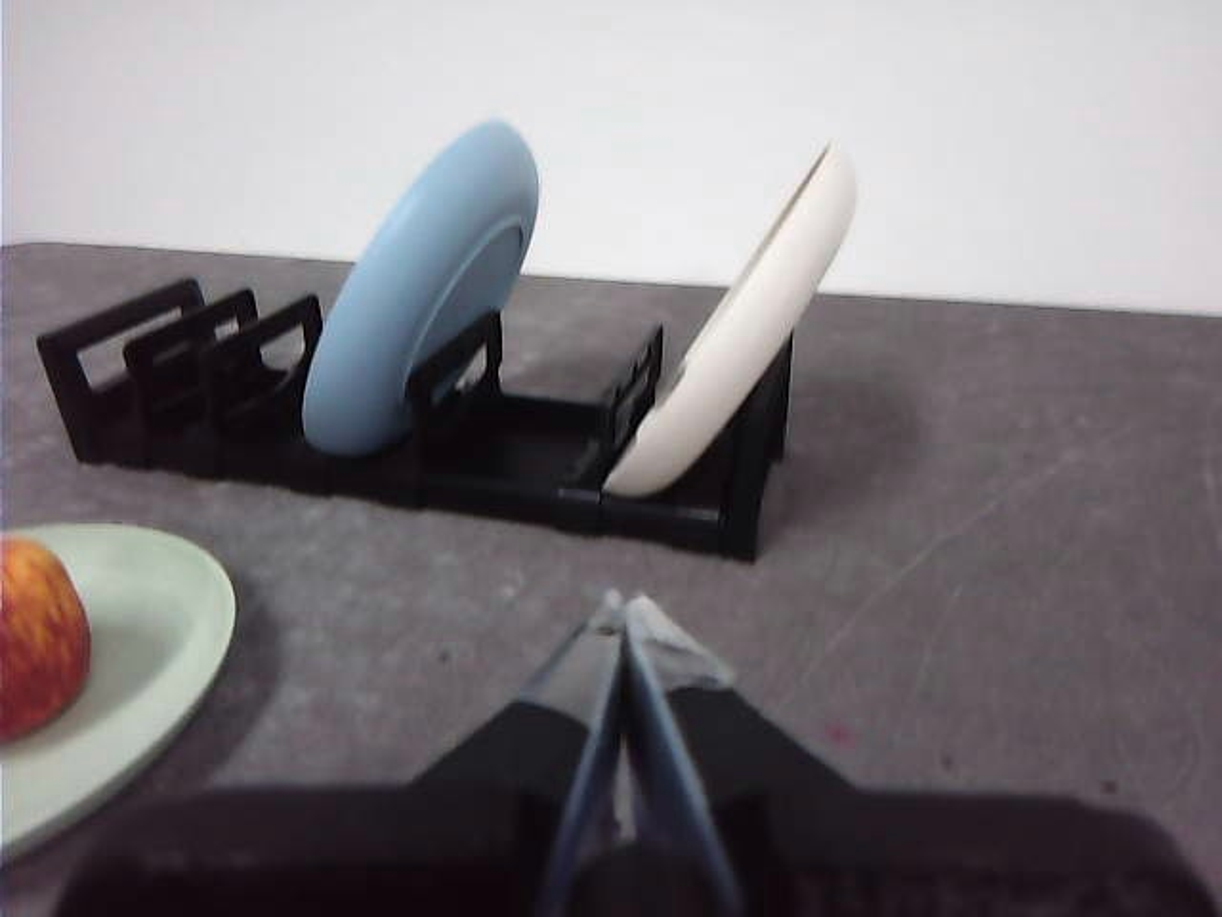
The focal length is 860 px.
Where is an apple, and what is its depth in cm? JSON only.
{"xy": [37, 640], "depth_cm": 30.2}
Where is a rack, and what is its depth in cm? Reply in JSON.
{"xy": [480, 447], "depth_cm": 50.9}
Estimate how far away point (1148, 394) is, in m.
0.569
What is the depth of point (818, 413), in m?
0.552
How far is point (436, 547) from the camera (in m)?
0.430
